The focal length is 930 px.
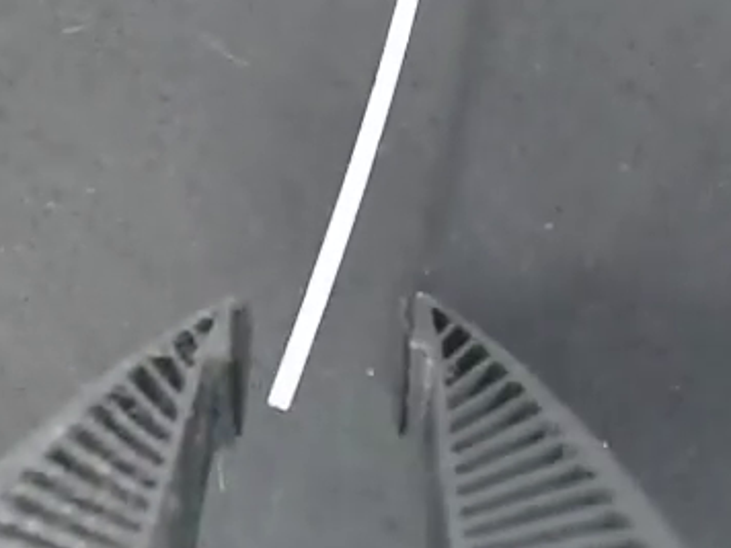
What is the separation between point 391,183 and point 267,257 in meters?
0.02

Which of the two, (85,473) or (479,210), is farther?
(479,210)

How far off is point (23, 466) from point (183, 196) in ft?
0.23

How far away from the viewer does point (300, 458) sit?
5.95 inches

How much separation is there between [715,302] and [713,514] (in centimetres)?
3.2

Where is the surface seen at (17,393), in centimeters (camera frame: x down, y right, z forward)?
(2.0, -5.8, 15.6)

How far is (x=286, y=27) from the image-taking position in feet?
0.52

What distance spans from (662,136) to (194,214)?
78 millimetres

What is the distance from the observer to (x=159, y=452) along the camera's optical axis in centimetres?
10.0

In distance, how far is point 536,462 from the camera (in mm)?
100

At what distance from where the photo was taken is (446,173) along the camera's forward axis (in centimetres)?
15.4

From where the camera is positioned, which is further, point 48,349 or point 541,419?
point 48,349

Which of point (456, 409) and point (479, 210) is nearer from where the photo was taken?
point (456, 409)

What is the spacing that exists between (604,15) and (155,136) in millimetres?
79

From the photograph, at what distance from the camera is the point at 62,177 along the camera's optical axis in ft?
0.52

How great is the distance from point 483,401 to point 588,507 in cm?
1.8

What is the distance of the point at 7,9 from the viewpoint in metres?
0.16

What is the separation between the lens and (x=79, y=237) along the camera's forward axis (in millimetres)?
158

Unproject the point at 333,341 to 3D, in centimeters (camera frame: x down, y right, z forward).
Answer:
(1.1, -0.5, 15.3)

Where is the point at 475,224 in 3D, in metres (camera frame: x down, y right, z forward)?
(-0.008, 0.018, 0.153)

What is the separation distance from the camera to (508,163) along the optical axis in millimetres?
154
